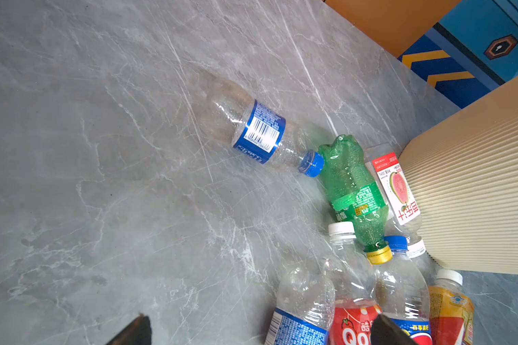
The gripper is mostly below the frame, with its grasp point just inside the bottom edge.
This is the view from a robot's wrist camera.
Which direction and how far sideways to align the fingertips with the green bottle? 11.7 cm right.
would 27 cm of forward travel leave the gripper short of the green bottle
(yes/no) No.
